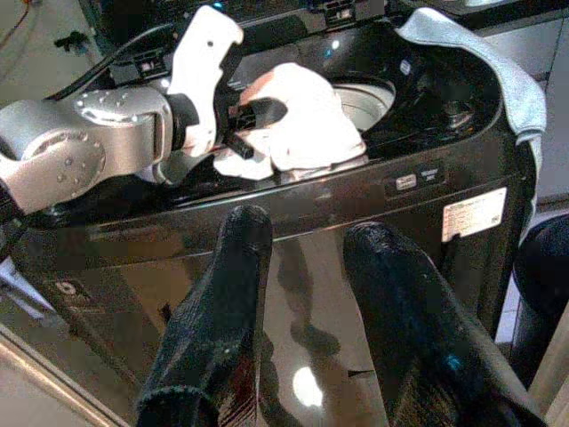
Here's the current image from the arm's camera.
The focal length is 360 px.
Give me the range from the camera to the pale blue cloth at pixel (x=497, y=61). Use mm. Roughly is fine. Digits only. 301
distance from camera to point (x=249, y=234)? Use mm. Roughly is fine. Digits only. 82
Point (x=82, y=269) vs point (x=527, y=190), which is nearer the lens? point (x=527, y=190)
Point (x=134, y=76) — depth? Use mm. Roughly is fine. Digits only. 630
Distance, the pale blue cloth at pixel (x=497, y=61) to point (x=82, y=269)? Use mm. Roughly is fine. Digits only. 425
Say how far point (x=134, y=76) is from point (x=249, y=234). Use mm. Roughly is fine. Digits only. 651
